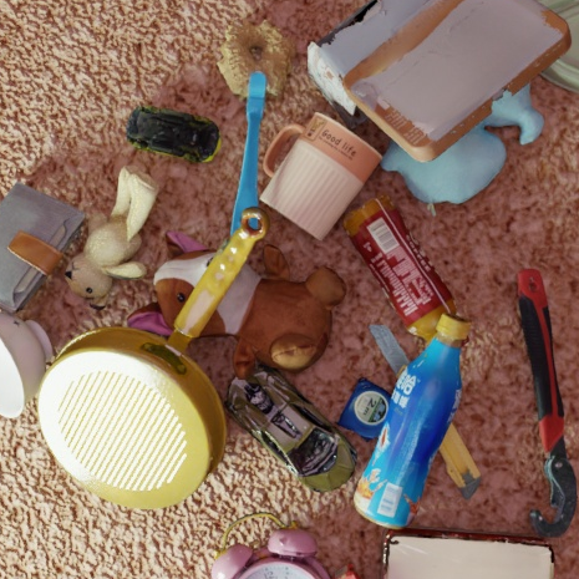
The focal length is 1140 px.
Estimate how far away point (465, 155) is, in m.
1.148
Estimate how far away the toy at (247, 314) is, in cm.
115.3
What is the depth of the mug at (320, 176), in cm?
117.5
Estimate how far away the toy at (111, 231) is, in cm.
117.9
